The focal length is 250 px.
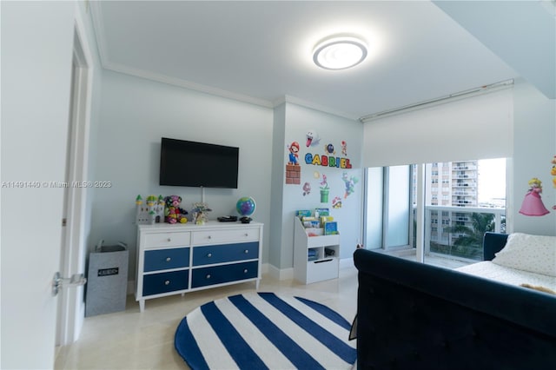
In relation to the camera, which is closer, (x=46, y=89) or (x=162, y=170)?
(x=46, y=89)

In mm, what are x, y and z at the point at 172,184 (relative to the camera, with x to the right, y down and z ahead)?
(-1207, -5, 2844)

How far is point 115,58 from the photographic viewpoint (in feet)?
8.27

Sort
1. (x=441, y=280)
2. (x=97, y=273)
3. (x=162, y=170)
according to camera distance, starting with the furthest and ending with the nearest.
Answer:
(x=162, y=170) → (x=97, y=273) → (x=441, y=280)

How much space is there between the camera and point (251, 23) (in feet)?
6.46

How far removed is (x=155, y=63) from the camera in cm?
261

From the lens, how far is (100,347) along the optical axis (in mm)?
1807

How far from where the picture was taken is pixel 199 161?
9.90 ft

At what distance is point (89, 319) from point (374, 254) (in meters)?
2.48

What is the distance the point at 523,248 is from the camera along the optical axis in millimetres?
2311

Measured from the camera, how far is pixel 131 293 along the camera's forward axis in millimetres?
2721

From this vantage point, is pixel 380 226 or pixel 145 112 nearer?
pixel 145 112

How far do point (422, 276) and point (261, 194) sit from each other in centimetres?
265

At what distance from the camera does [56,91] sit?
0.63m

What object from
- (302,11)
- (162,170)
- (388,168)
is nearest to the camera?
(302,11)

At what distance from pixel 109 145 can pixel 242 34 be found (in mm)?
1798

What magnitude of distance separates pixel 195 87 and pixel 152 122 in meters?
0.68

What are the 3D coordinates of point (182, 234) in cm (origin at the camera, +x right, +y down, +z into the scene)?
(-97, 51, 254)

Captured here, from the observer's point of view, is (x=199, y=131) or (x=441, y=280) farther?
(x=199, y=131)

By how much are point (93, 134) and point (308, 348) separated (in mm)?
2586

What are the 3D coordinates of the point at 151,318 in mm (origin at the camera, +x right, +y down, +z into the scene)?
(-1147, 1210, 2256)

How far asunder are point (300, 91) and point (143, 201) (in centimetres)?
231

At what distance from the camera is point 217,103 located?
326 cm
